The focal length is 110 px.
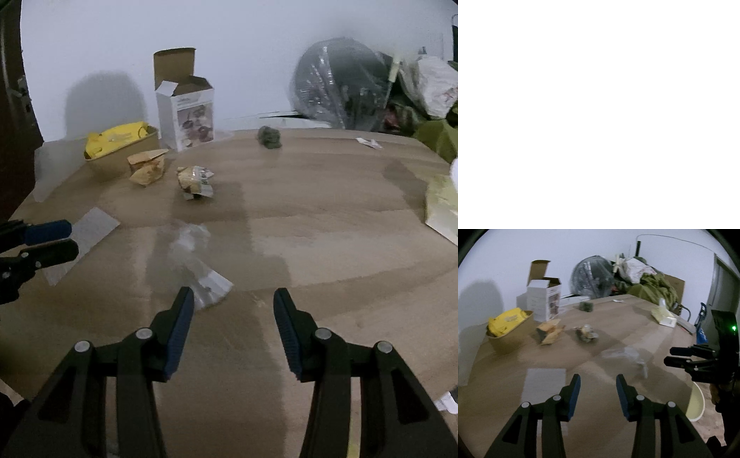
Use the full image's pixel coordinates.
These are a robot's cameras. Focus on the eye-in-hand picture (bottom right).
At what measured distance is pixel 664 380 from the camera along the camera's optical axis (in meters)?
0.20

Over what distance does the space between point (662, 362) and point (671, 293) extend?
0.82 m

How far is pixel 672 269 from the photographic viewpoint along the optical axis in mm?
1176

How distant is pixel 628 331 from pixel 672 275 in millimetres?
1978

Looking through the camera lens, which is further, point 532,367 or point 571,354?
point 571,354

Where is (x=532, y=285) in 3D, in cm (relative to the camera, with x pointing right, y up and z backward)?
(-20.8, 20.2, -25.4)

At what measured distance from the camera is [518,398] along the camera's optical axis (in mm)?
139

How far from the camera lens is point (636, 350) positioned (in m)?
0.27

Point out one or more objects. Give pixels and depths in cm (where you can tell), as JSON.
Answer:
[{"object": "crumpled printed wrapper", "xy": [587, 332], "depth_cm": 27.2}, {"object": "clear plastic wrapper", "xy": [627, 356]}, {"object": "yellow packet", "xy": [505, 320]}, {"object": "tan bowl", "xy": [510, 334], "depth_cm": 19.9}, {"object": "dark green wad", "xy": [586, 306], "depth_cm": 42.5}, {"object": "grey card", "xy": [544, 382], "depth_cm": 17.5}]

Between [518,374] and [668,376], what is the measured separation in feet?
1.10

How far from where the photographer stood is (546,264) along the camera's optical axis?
265 millimetres

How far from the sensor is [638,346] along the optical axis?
0.946 ft

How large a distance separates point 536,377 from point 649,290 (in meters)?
0.94

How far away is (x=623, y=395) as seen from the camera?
0.271 ft

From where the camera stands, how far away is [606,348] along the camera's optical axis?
0.27m

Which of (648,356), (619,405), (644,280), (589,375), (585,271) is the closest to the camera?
(619,405)

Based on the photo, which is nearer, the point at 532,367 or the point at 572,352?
the point at 532,367

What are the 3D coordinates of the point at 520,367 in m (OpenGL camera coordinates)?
(-0.167, -0.043, -0.189)
